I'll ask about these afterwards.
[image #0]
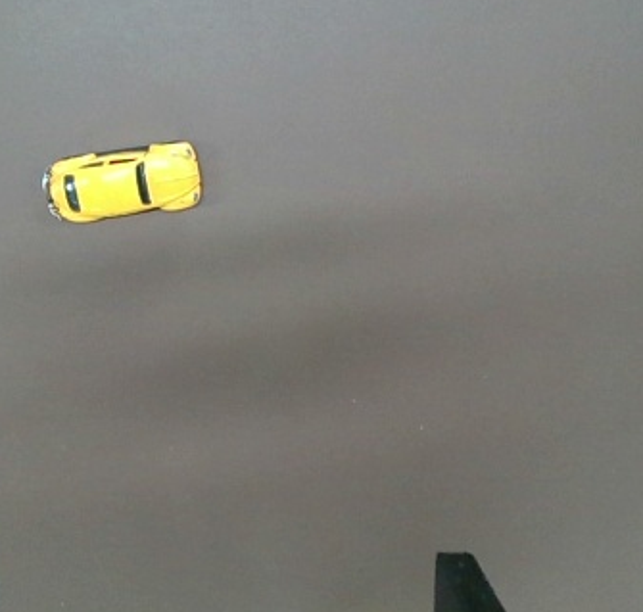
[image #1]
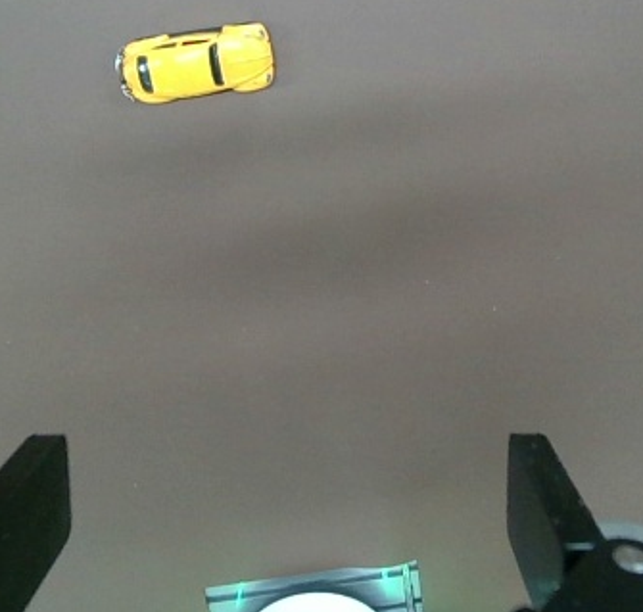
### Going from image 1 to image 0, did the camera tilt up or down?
Up.

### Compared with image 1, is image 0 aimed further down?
No.

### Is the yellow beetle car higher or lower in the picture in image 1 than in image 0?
Higher.

